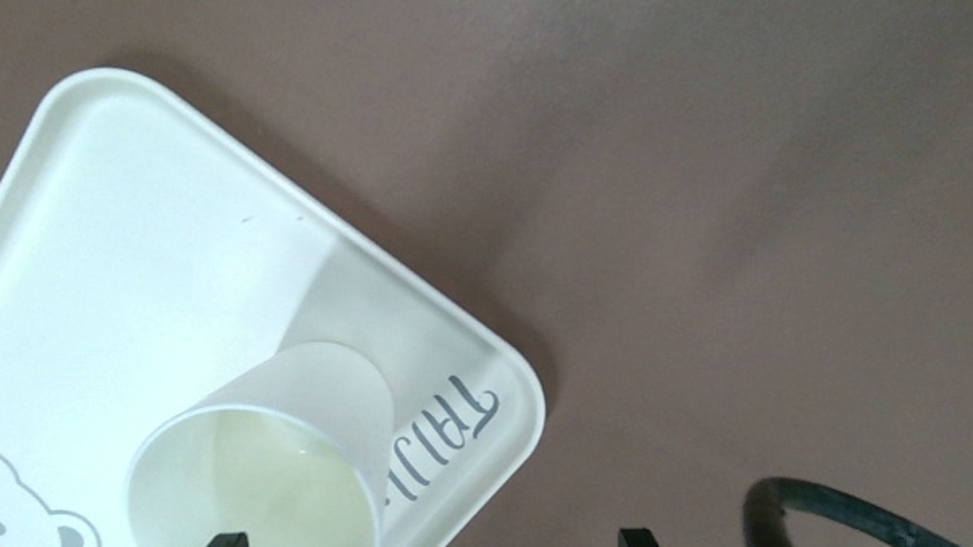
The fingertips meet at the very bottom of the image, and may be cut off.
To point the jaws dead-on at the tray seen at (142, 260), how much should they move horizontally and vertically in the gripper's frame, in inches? Left: 4.7 in / up: 2.8 in
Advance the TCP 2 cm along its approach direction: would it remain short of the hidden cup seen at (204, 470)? Yes
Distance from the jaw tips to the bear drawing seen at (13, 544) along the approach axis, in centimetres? 12.1 cm
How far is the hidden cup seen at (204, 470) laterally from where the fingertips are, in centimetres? Left: 7.9 cm
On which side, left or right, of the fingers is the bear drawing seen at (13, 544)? Left
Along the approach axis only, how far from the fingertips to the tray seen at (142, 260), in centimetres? 9.0 cm
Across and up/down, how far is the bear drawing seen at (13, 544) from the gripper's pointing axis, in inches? Left: 8.0 in / down: 2.5 in
